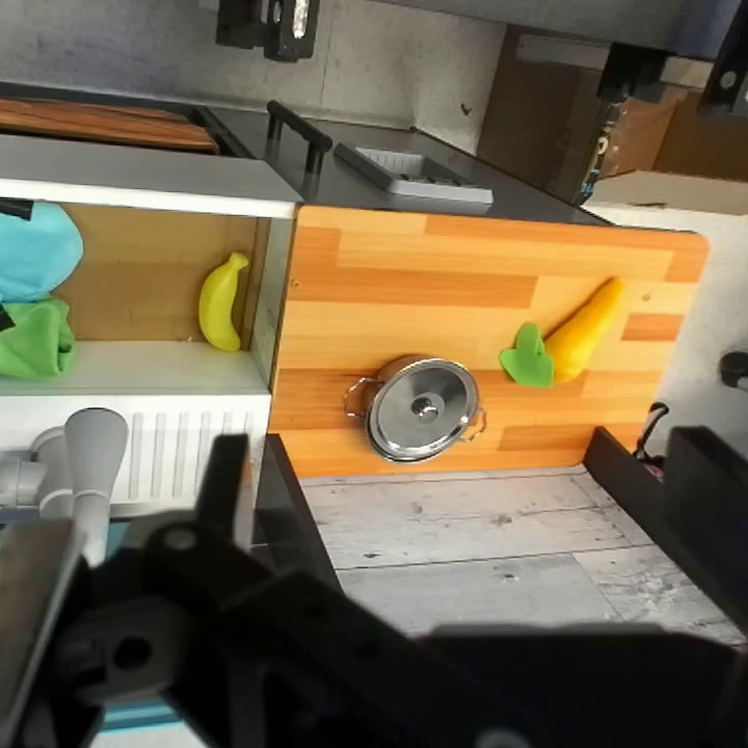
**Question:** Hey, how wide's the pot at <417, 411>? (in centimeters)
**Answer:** 10.6

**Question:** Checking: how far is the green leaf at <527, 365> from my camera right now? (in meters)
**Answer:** 0.718

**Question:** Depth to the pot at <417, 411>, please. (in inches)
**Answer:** 26.6

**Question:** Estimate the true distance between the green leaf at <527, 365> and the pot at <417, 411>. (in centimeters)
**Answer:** 12.3

